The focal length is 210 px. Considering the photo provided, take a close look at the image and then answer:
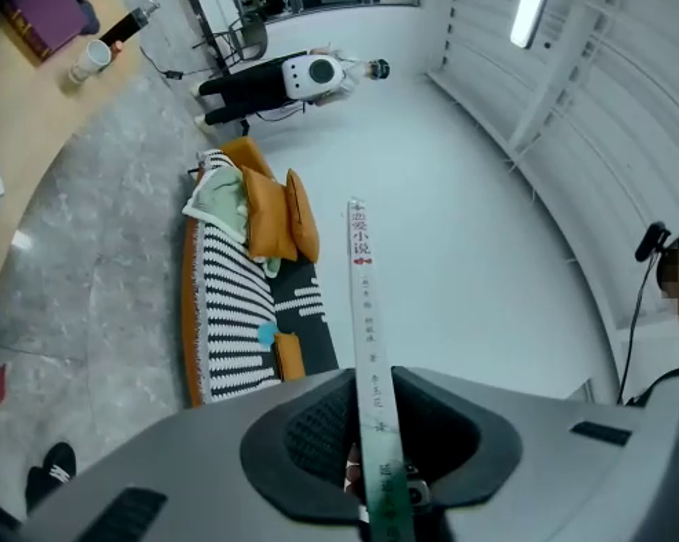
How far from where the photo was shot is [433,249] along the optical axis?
138.2 cm

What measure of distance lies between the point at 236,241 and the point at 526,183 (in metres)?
2.43

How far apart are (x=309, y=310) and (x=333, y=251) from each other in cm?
46.8

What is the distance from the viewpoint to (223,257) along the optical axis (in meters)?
0.92

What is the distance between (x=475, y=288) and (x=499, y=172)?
1250 mm

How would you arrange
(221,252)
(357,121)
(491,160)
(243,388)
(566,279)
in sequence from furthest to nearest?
(357,121), (491,160), (566,279), (221,252), (243,388)

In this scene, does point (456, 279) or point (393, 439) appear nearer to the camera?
point (393, 439)

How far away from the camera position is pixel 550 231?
1.22 metres

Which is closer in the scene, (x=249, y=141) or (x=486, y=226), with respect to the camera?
(x=249, y=141)

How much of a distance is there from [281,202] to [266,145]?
4.635ft

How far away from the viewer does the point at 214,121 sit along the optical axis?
1.41 metres

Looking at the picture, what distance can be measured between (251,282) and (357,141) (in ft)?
5.62

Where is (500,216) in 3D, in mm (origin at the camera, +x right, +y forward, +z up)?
(1302, 1365, 459)

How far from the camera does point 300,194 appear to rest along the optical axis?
1270 mm

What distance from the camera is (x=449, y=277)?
1.29 meters

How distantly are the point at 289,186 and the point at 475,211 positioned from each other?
4.656 ft

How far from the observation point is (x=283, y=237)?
1.20m

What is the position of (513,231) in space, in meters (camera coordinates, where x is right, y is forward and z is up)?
(1.370, 1.299, 0.324)

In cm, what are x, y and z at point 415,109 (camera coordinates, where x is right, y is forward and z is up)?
(82.9, 199.5, 194.3)

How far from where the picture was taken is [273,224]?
3.699 feet

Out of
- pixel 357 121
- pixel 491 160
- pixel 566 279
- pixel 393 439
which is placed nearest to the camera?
pixel 393 439

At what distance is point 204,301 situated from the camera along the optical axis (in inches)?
30.09

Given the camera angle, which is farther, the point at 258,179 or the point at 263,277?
the point at 263,277
